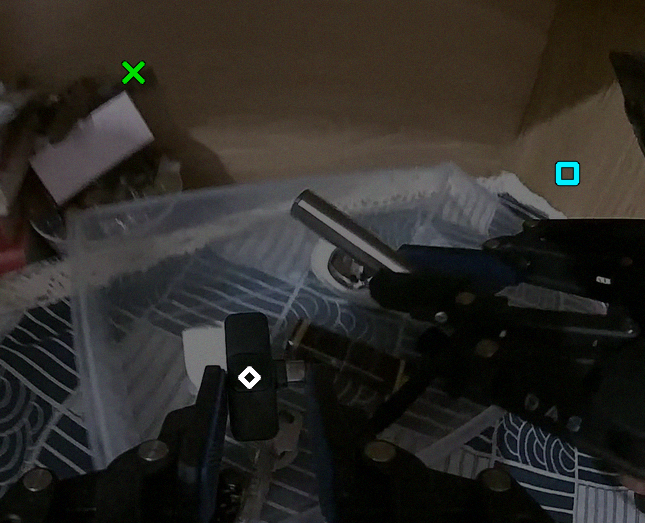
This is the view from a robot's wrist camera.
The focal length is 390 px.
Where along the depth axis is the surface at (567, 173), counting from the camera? 38.6 centimetres.
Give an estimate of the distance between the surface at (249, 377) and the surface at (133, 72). 23.5 centimetres.
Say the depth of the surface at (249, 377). 11.8 centimetres.
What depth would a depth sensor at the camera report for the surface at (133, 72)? 23.2 centimetres.
